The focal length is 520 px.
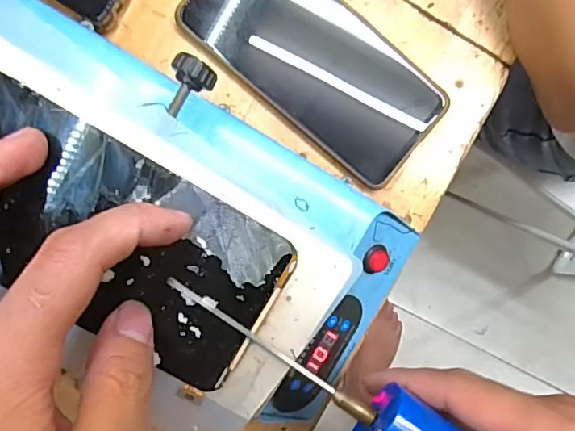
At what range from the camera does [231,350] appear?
0.212 meters

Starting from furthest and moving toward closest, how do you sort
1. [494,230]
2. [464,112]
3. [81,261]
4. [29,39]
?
1. [494,230]
2. [464,112]
3. [29,39]
4. [81,261]

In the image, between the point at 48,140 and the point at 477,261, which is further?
the point at 477,261

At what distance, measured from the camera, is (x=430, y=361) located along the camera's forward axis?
3.470ft

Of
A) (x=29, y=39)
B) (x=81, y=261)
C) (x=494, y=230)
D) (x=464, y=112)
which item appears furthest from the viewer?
(x=494, y=230)

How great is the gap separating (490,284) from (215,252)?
0.971 m

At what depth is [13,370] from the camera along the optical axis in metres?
0.155

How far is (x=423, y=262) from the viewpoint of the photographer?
3.459 feet

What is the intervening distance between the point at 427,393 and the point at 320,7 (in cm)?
23.9

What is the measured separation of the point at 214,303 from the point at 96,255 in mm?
55

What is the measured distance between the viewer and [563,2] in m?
0.290

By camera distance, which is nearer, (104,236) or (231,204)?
(104,236)

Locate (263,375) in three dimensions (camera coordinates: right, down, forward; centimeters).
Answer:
(-1.0, 6.7, 21.5)

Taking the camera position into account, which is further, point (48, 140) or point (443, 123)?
point (443, 123)

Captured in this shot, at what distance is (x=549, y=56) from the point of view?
31.3cm

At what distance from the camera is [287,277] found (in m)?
0.211

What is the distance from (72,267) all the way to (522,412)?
0.165 meters

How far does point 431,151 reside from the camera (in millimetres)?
347

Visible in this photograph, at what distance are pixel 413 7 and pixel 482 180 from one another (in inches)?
28.38

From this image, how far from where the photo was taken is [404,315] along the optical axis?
3.476ft

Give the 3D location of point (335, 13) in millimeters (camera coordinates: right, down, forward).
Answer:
(30, -125, 334)

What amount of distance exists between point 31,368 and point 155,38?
9.31 inches

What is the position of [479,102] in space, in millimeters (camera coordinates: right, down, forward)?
(127, -74, 345)
